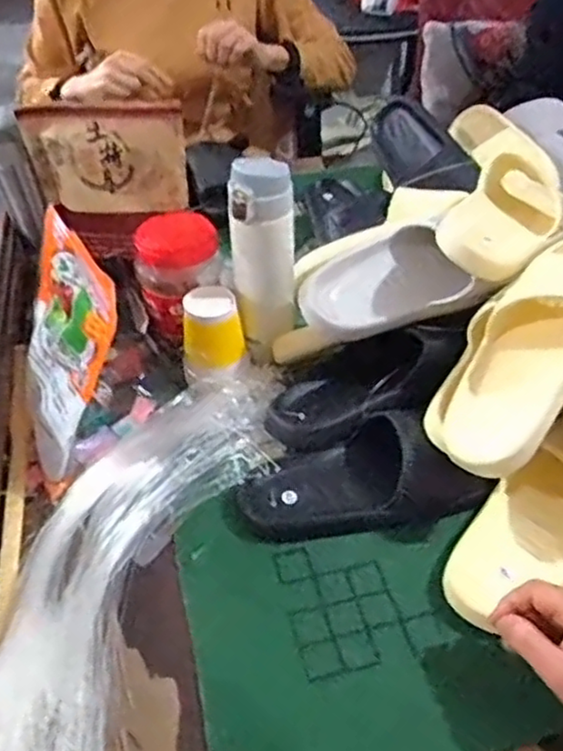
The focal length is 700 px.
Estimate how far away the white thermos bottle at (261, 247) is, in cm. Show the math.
Endpoints: (259, 156), (266, 362)
Real size ≈ 21.3 cm
Size in the image = √((266 − 259)² + (362 − 156)²) = 206 px
Depth = focal length × real size / size in the image = 700 × 21.3 / 206 = 72.4 cm
